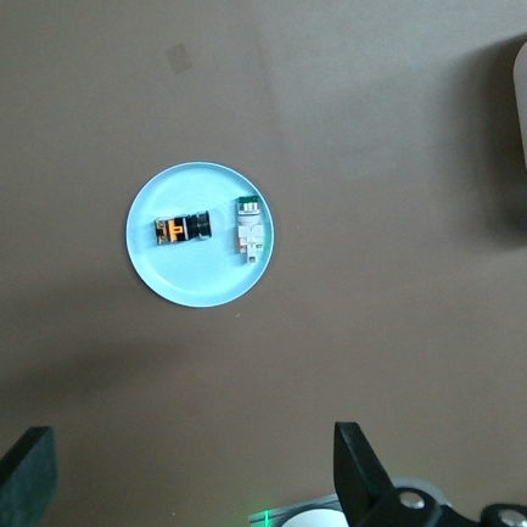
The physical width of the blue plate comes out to 18.7 cm.
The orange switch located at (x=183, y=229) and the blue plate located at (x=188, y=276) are 7.0 cm apart.
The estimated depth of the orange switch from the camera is 57.5 cm.
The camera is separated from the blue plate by 61.2 cm.
